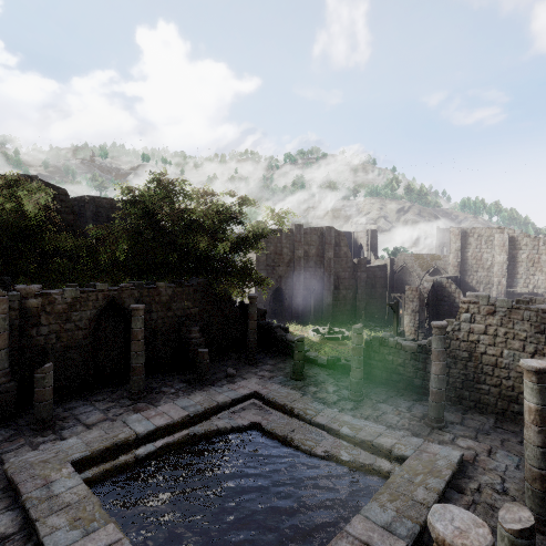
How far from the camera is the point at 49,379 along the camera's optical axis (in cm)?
1326

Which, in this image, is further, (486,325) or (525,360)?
(486,325)

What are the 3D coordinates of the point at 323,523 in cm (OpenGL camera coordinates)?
(131, -633, -953)

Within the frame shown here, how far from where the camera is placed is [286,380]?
18568 millimetres

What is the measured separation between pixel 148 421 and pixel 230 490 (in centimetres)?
414

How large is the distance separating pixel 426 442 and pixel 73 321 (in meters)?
15.0

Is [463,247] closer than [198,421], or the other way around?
[198,421]

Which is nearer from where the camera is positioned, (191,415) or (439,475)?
(439,475)

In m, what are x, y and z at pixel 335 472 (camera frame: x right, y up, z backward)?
(1.97, -6.22, -11.64)

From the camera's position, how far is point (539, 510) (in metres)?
8.91

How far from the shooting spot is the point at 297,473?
11.5 m

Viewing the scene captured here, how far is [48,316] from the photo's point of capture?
15354mm

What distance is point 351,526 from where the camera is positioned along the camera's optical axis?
8.61m

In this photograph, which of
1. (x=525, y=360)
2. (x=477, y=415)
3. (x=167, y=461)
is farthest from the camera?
(x=477, y=415)

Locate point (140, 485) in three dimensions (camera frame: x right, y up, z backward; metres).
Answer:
(-3.81, -6.07, -10.80)

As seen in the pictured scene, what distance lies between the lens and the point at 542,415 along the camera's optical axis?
28.9ft

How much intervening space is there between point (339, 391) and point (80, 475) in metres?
10.8

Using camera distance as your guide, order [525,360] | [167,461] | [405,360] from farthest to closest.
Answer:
[405,360]
[167,461]
[525,360]

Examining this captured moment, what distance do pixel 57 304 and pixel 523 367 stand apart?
1691 cm

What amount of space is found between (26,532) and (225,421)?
275 inches

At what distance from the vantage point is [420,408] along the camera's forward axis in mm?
15573

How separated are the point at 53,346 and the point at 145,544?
9.88 meters

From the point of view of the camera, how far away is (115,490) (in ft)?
34.9
